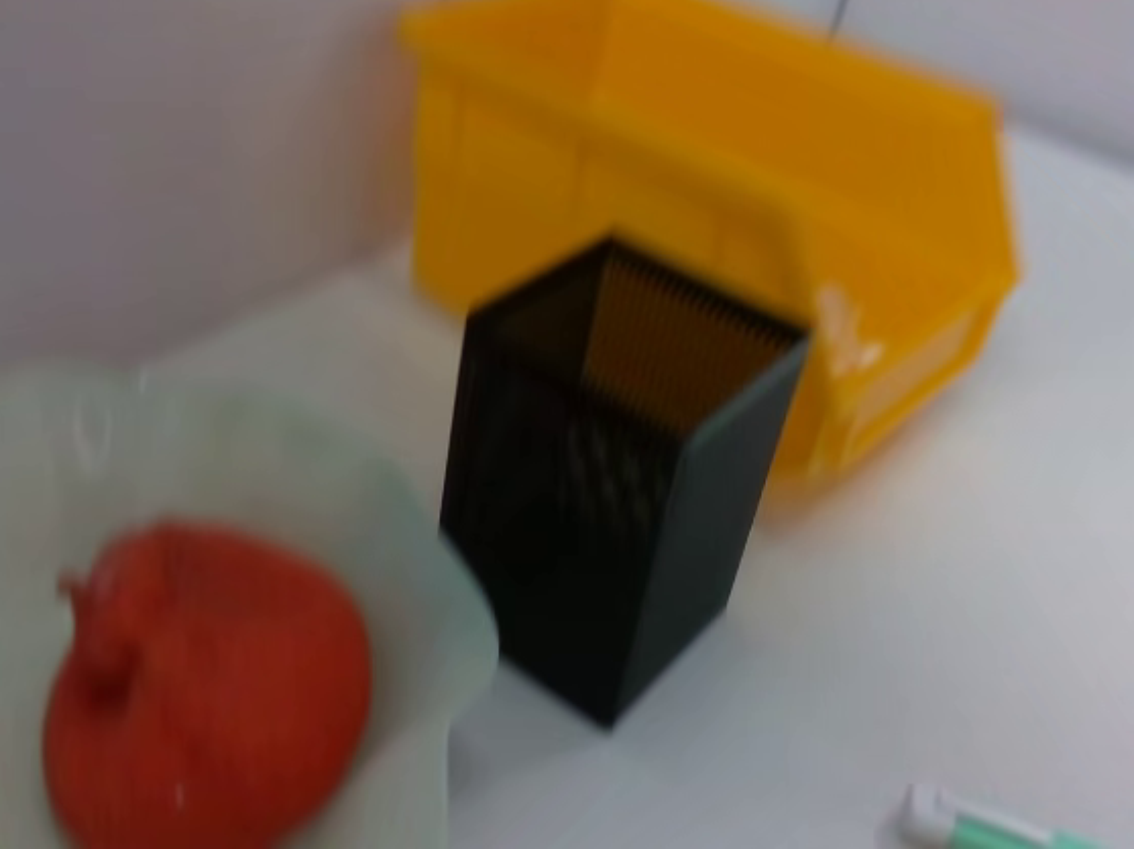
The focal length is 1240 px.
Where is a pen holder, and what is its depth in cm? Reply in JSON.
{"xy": [601, 453], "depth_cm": 31.8}
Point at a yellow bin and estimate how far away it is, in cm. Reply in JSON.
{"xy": [815, 176], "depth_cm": 52.4}
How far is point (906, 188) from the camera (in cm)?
49.7
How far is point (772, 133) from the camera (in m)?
0.530
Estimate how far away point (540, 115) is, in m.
0.451
